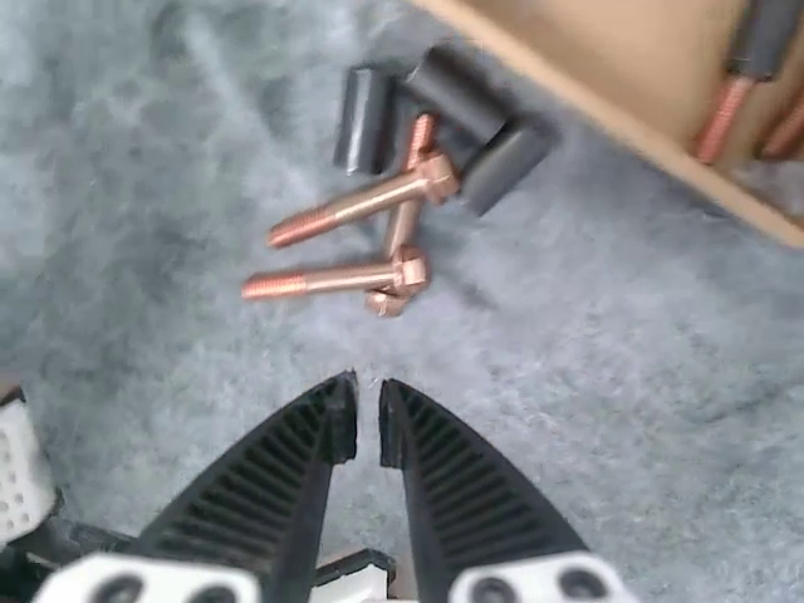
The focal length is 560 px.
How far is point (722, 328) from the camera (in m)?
0.225
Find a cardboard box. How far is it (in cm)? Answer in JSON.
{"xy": [635, 63], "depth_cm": 19.4}
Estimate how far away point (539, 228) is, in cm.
21.3
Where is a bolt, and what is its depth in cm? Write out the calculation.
Pixel: (434, 181)
Opposite edges: (286, 246), (453, 170)
Size in the image = √((453 - 286)² + (246 - 170)²) = 183 px
Actual size ≈ 6.8 cm
Depth = focal length · actual size / size in the image = 560 · 6.8 / 183 = 20.8 cm
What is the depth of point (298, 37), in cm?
19.3
